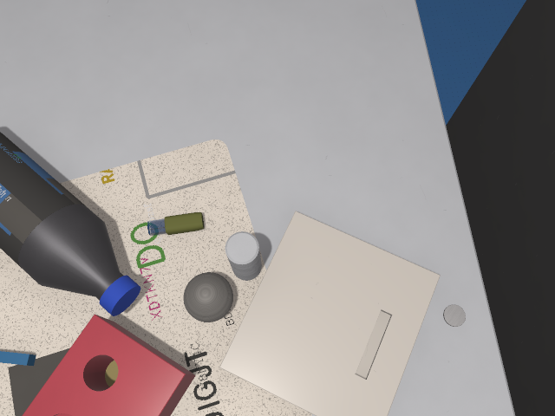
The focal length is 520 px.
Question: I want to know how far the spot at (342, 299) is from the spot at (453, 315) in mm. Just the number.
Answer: 94

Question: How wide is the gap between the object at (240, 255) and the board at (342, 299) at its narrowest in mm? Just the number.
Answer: 5

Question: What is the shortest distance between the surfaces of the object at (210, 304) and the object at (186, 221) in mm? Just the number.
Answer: 43

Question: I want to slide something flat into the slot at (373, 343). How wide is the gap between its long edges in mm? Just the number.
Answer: 10

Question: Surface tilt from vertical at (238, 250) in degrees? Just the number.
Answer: 90

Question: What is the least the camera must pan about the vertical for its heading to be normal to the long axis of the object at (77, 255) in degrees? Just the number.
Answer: 40

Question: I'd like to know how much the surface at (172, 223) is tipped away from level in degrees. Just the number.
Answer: 1

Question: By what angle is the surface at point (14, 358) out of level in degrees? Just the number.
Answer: 0

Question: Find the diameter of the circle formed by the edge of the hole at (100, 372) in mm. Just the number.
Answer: 25

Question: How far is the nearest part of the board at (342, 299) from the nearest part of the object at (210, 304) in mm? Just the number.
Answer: 13

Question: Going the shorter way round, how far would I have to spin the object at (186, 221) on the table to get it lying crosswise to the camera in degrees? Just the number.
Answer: 9

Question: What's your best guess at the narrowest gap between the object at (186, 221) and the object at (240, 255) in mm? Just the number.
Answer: 37

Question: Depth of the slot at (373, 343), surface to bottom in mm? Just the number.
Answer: 5

